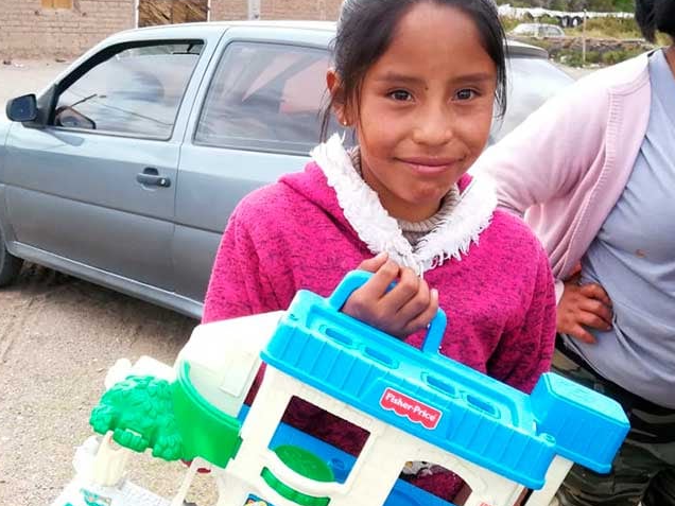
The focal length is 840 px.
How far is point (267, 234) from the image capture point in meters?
1.23

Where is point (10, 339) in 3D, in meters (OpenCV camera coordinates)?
(-1.79, 0.47, 4.46)

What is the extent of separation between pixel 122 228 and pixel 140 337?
2.24 ft

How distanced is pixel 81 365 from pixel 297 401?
324cm

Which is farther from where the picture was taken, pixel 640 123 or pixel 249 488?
pixel 640 123

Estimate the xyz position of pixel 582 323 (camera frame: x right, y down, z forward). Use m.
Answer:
(0.55, 0.16, 1.95)

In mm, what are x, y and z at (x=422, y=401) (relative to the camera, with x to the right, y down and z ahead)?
(92, 162, 918)

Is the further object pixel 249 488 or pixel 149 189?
pixel 149 189

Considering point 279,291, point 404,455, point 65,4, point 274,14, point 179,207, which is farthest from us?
point 274,14

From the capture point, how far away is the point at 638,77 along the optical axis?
6.25 feet

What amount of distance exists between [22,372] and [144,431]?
11.1 ft

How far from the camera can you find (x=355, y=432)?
4.11ft

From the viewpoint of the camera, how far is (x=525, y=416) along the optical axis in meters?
0.97

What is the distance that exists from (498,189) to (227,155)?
216 centimetres

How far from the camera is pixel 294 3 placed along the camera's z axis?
1248 inches

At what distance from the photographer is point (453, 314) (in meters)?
1.25

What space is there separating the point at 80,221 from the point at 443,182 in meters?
3.57

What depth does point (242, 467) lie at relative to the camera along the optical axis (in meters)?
0.99

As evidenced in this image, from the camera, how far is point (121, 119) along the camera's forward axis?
14.6ft

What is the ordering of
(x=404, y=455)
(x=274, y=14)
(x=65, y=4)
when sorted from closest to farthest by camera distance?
(x=404, y=455) → (x=65, y=4) → (x=274, y=14)

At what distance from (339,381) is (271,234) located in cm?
37

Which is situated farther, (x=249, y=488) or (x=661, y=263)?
(x=661, y=263)

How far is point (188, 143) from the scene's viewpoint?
403 centimetres
